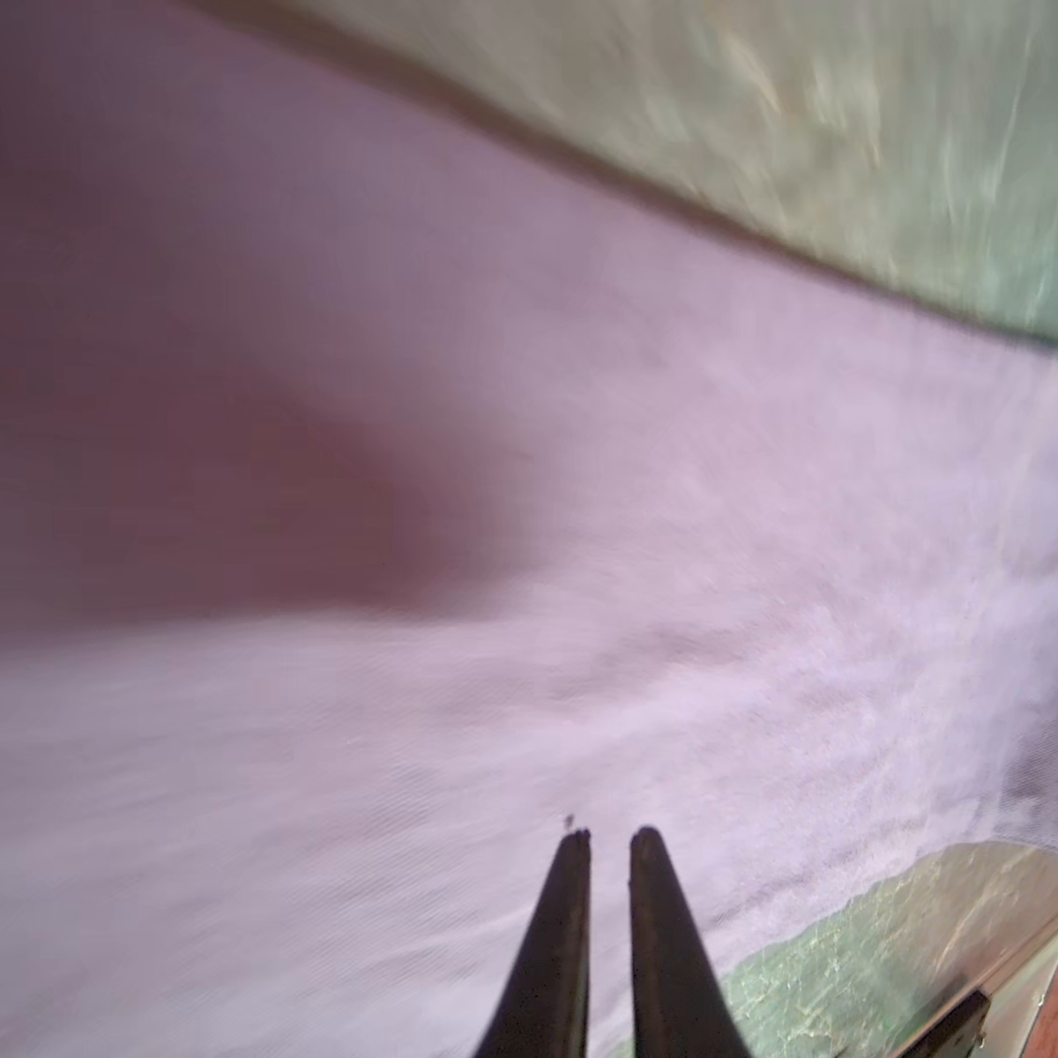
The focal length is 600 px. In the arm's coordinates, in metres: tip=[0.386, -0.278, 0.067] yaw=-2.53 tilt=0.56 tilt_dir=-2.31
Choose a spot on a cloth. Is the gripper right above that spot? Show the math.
Cloth: pixel (412, 686)
Spot straight below the gripper: (488, 694)
Gap right in the image ≈ -0.016 m
Gap up in the image ≈ 0.006 m
Image right, in the arm's axes = (cos(yaw), sin(yaw)) = (cos(-2.53), sin(-2.53)) = (-0.819, -0.574)
Image up, in the arm's axes = (-sin(yaw), cos(yaw)) = (0.574, -0.819)
Move = gap right * image right + gap up * image up = -0.016 * (-0.819, -0.574) + 0.006 * (0.574, -0.819) = (0.017, 0.004) m
New position = tip + move = (0.386, -0.278) + (0.017, 0.004) = (0.403, -0.274) m
Length of the move = sqrt(0.017^2 + 0.004^2) = 0.017 m
Lined up (within 0.02 m)? 0.017 < 0.02, so yes
